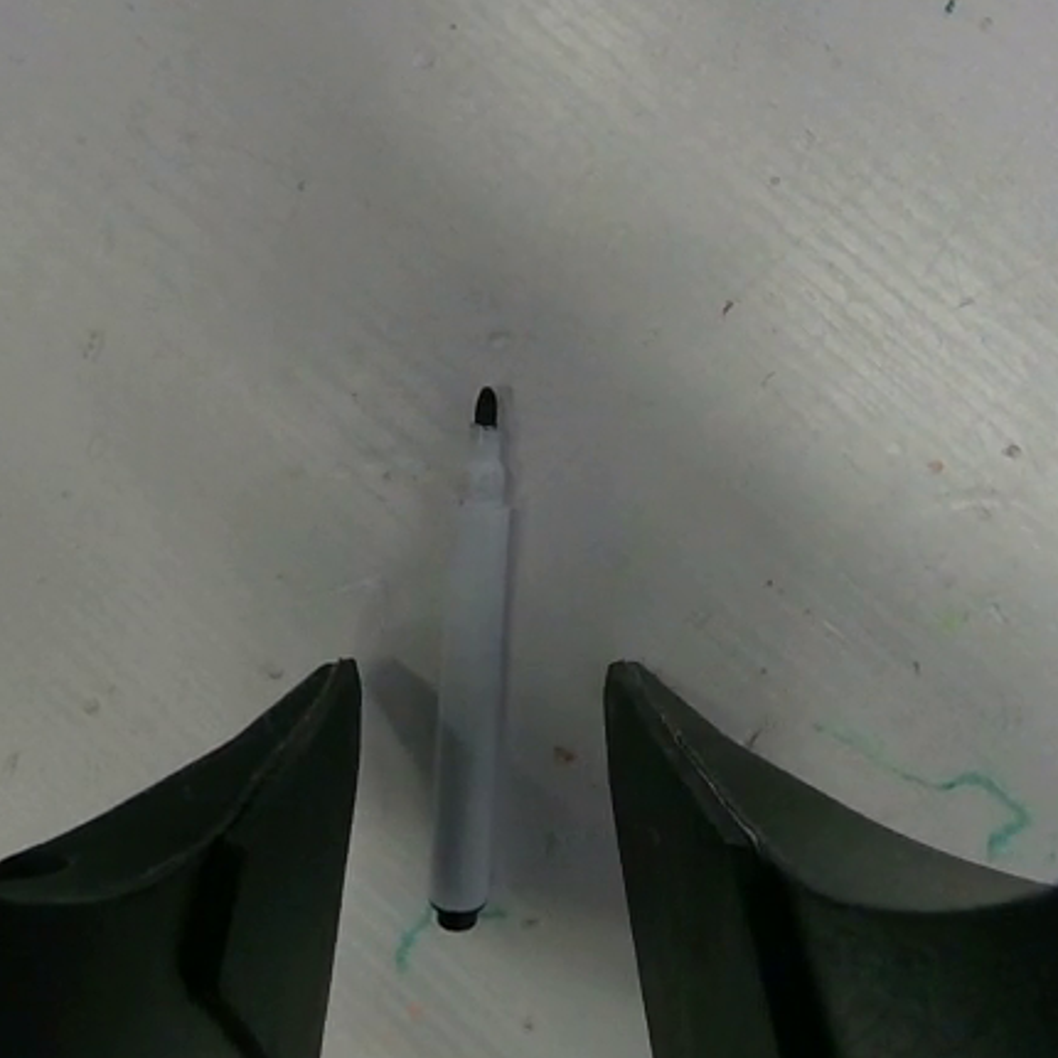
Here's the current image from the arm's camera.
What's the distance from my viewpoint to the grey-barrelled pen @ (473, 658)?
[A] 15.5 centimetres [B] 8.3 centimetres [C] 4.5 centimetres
[A]
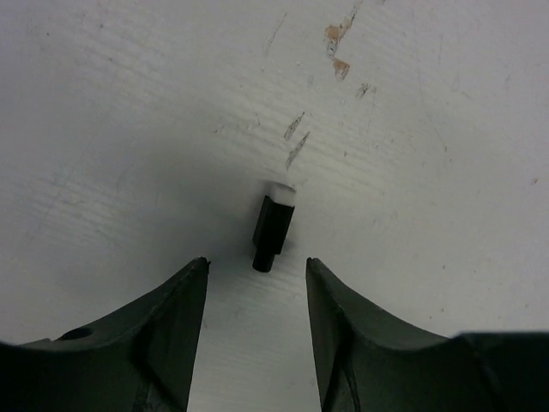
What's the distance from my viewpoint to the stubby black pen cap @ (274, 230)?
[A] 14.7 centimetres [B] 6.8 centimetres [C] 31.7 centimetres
[A]
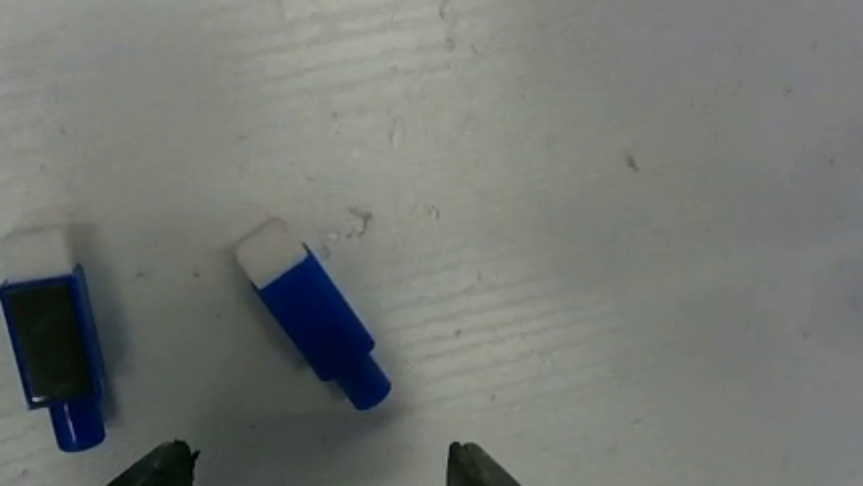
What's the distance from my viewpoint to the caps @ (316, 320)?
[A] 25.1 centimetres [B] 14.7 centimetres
[B]
